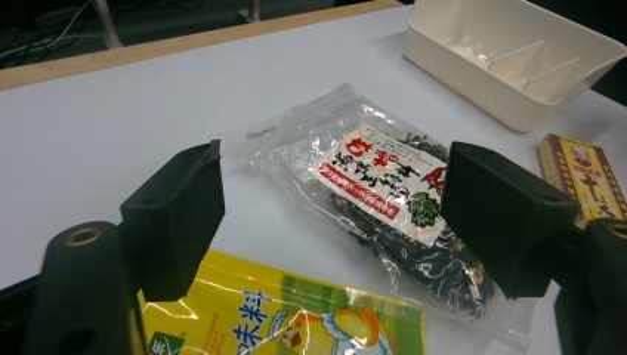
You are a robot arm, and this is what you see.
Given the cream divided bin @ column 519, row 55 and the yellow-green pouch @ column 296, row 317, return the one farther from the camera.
The cream divided bin.
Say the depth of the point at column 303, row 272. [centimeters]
Its depth is about 24.0 centimeters.
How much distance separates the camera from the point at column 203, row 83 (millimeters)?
Depth: 378 millimeters.
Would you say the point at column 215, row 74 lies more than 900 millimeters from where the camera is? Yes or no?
no
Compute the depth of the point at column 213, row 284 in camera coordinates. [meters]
It's 0.215 meters away.
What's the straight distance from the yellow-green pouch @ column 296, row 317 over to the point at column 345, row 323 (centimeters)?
3.1 centimeters or so.
